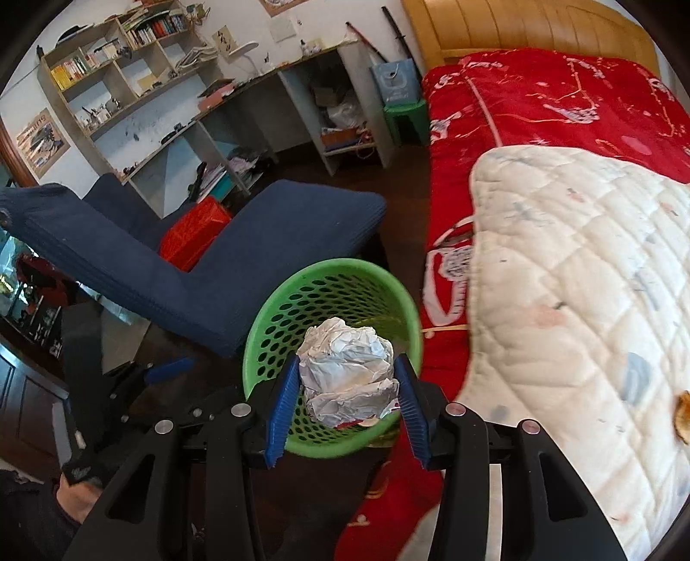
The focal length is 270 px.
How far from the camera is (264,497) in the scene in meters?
0.612

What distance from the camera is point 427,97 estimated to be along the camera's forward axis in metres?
0.861

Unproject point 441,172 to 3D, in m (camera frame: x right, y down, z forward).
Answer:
(0.196, -0.245, 0.471)

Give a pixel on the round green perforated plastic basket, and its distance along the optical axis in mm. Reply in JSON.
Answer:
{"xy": [262, 340], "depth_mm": 403}

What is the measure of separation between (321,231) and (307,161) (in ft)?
5.280

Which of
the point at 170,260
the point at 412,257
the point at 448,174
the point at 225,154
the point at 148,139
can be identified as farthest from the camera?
the point at 225,154

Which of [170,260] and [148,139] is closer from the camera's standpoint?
[170,260]

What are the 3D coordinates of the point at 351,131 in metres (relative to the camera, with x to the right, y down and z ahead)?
(0.038, -0.903, 1.280)

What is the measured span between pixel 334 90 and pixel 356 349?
155.9 cm

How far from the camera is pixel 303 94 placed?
3.817 feet

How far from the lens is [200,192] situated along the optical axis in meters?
1.484

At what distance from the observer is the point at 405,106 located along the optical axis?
1.222 m

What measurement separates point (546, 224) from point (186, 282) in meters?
0.635

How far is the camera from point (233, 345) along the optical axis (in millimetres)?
408

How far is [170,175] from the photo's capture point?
140.2cm

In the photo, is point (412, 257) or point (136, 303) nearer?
point (136, 303)

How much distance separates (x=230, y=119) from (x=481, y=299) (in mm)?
2361

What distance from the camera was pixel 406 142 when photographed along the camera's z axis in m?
1.446
